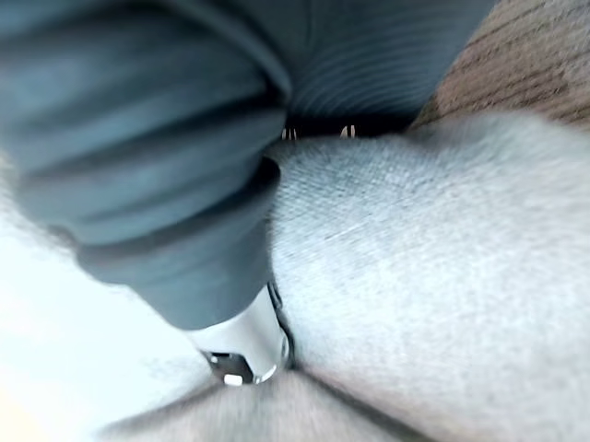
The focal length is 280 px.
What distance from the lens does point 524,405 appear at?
8.4 centimetres

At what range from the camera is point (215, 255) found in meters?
0.079

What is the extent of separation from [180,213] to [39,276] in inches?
2.88

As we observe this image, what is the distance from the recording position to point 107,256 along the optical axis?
0.064 meters

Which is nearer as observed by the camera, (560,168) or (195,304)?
(195,304)

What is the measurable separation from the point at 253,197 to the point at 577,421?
0.108m

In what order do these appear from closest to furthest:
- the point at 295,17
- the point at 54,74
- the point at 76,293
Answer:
the point at 54,74 → the point at 295,17 → the point at 76,293

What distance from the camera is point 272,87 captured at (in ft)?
0.213

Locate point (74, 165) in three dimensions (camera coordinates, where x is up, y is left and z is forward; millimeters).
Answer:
(15, 47, 61)

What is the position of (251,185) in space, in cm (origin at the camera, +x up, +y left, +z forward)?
(1.2, 0.9, 7.0)

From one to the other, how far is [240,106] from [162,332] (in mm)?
74

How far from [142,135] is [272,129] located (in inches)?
1.10

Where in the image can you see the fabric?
[442, 277]

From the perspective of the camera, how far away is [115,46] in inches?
2.04

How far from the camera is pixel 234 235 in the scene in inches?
3.06

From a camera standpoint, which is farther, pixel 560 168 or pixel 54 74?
pixel 560 168

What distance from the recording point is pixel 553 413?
79 millimetres

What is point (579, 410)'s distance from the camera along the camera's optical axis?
0.076 m
